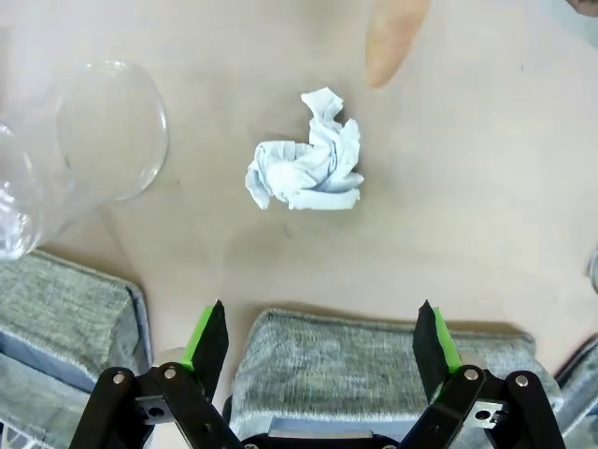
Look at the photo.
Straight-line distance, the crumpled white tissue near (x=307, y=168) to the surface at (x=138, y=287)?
Close to 13.8 cm.
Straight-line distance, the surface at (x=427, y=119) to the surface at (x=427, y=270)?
Close to 11.0 cm.
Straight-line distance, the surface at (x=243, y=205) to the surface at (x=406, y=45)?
Close to 14.1 cm.
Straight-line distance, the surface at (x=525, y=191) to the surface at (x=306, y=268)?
Close to 18.6 cm.
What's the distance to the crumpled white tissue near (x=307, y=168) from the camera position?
It's roughly 19.5 cm from the lens.
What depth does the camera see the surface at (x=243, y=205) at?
The depth is 20.3 cm.
